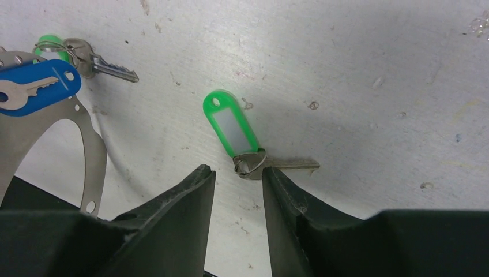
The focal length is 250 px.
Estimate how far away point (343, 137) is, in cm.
13.9
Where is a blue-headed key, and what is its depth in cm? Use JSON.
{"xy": [40, 83], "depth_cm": 12.6}
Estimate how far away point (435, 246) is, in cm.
3.1
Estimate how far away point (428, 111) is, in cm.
12.1
